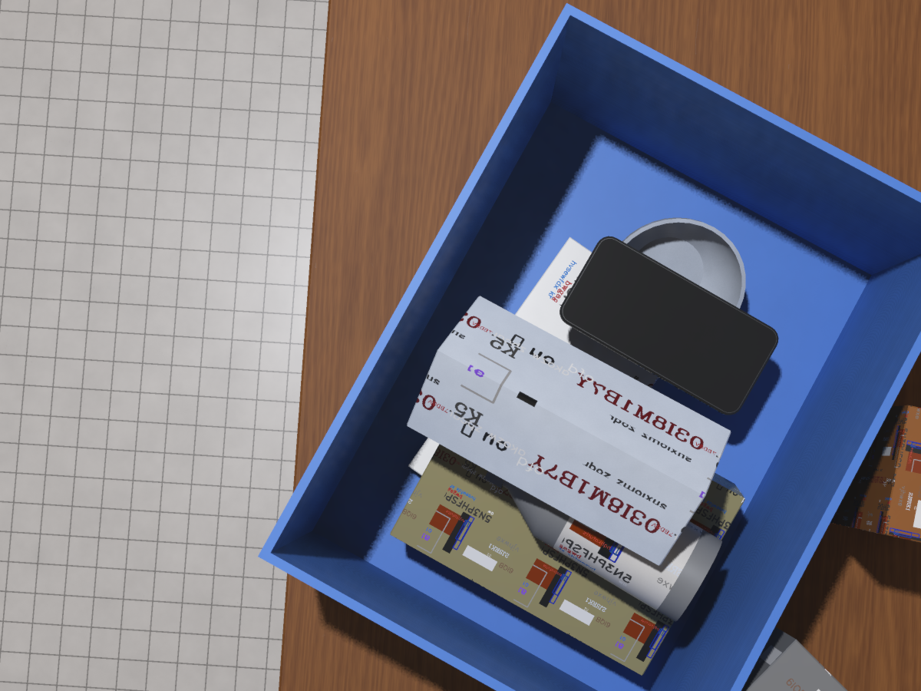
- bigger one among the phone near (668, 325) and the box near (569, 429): the box
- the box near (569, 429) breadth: 9.8 centimetres
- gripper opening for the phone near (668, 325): 7.2 centimetres
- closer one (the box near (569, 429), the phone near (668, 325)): the box
